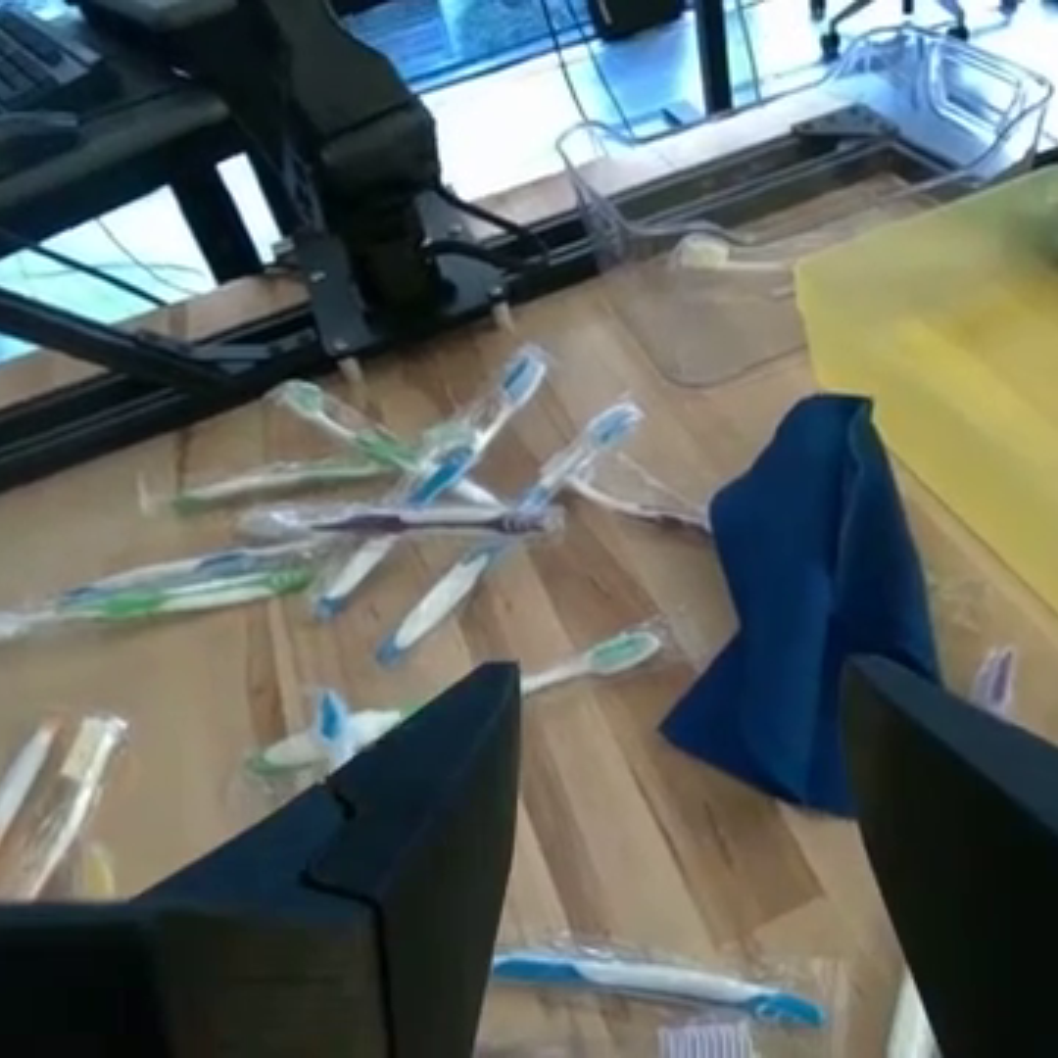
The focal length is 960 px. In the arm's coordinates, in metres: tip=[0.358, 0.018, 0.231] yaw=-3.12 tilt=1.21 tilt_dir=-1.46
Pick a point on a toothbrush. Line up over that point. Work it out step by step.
Toothbrush: pixel (518, 968)
Where the gripper would land: below the picture
Offset right in the picture ~ -0.096 m
Offset up in the picture ~ 0.073 m
Picture right, in the arm's axes = (cos(yaw), sin(yaw)) = (cos(-3.12), sin(-3.12)) = (-1.000, -0.022)
Picture up, in the arm's axes = (-sin(yaw), cos(yaw)) = (0.022, -1.000)
Move = offset right * picture right + offset up * picture up = -0.096 * (-1.000, -0.022) + 0.073 * (0.022, -1.000) = (0.098, -0.071) m
Goal = tip + move = (0.358, 0.018) + (0.098, -0.071) = (0.456, -0.053) m
Distance to move = sqrt(0.098**2 + (-0.071)**2) = 0.121 m
Lined up to begin with (within 0.02 m)? 0.121 >= 0.02, so no
